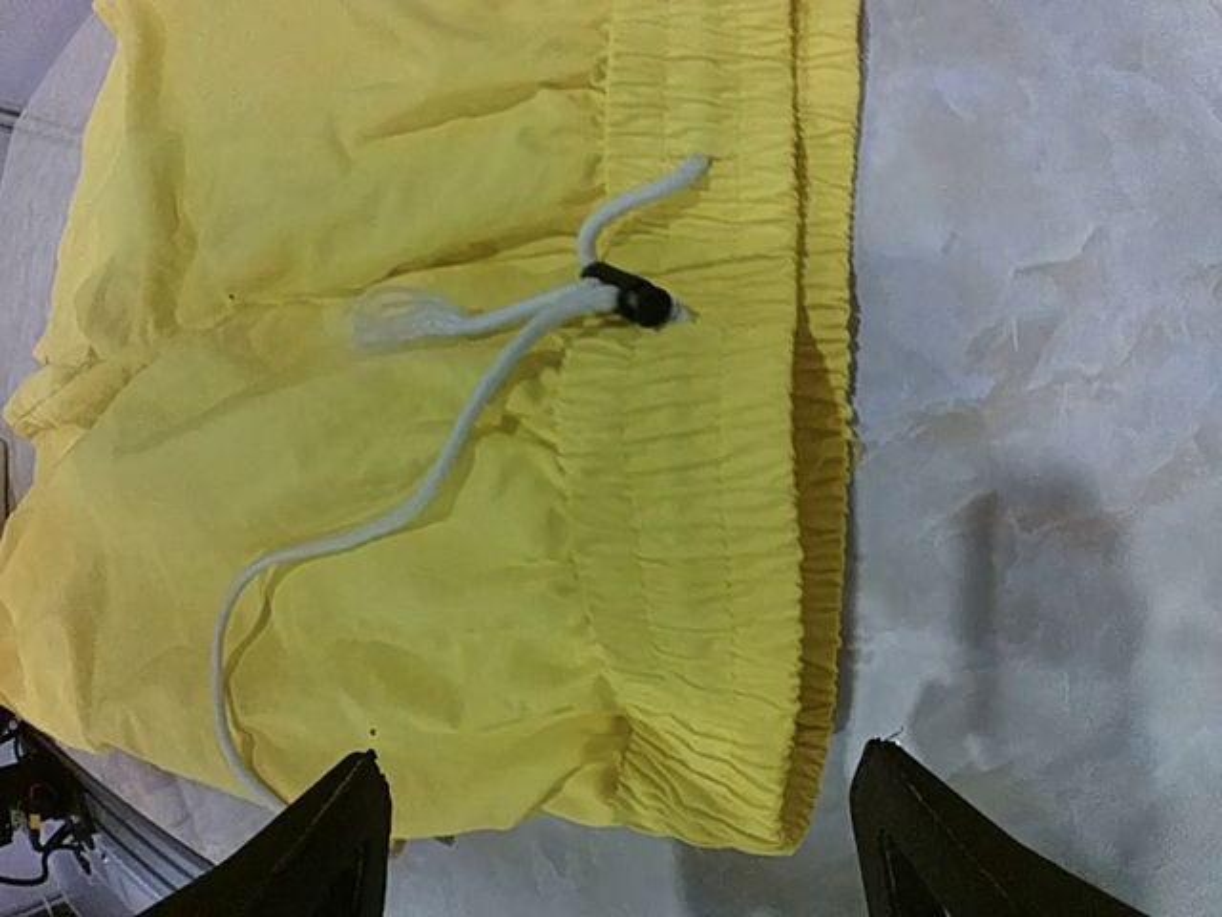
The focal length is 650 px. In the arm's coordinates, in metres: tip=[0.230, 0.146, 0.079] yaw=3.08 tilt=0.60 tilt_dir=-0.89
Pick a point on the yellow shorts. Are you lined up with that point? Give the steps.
Yellow shorts: at (621, 600)
Where the gripper would land, going straight down: (692, 713)
Gap right in the image ≈ -0.015 m
Gap up in the image ≈ 0.023 m
Image right, in the arm's axes = (cos(yaw), sin(yaw)) = (cos(3.08), sin(3.08)) = (-0.998, 0.062)
Image up, in the arm's axes = (-sin(yaw), cos(yaw)) = (-0.062, -0.998)
Move = gap right × image right + gap up × image up = -0.015 × (-0.998, 0.062) + 0.023 × (-0.062, -0.998) = (0.014, -0.024) m
Target = tip + move = (0.230, 0.146) + (0.014, -0.024) = (0.244, 0.122) m
Length of the move = √(0.014² + (-0.024)²) = 0.028 m
Lined up (within 0.02 m)? 0.028 ≥ 0.02, so no
